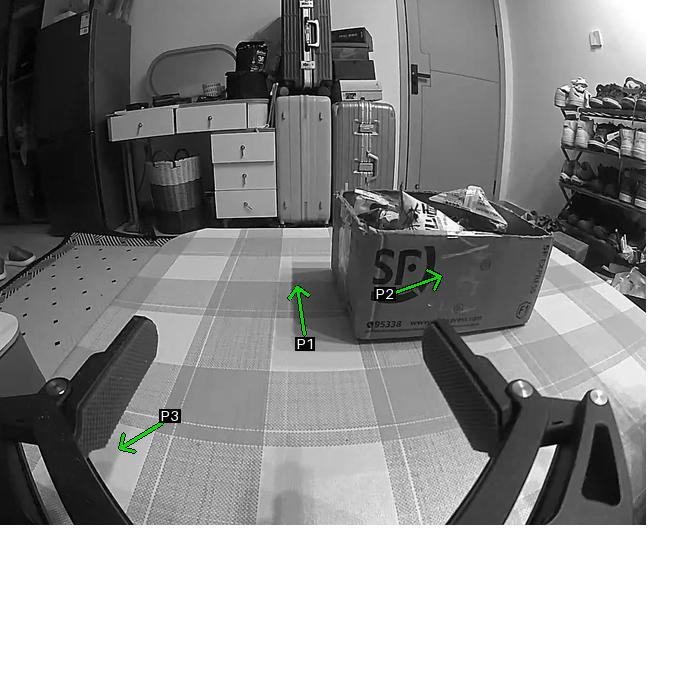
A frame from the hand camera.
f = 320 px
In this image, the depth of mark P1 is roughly 42 centimeters.
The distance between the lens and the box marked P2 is 29 centimeters.
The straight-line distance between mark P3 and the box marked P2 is 31 centimeters.
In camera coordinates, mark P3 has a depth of 18 centimeters.
